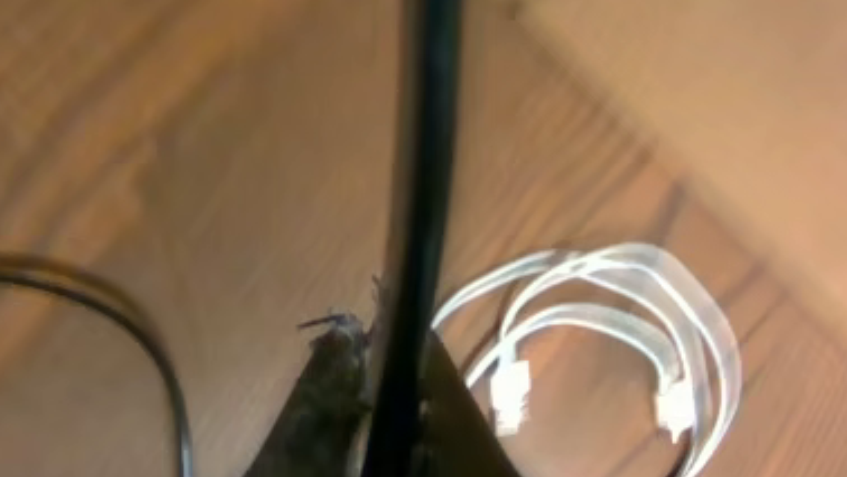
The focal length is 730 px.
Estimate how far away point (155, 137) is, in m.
0.301
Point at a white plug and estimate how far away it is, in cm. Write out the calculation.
Position in the image: (514, 372)
Edge pixels: (510, 363), (510, 433)
Size in pixels = 433 - 363 = 70 px
Actual size ≈ 3.1 cm
Distance from the camera = focal length × actual size / size in pixels = 730 × 3.1 / 70 = 32.3 cm
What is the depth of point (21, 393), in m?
0.278
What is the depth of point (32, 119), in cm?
28.9
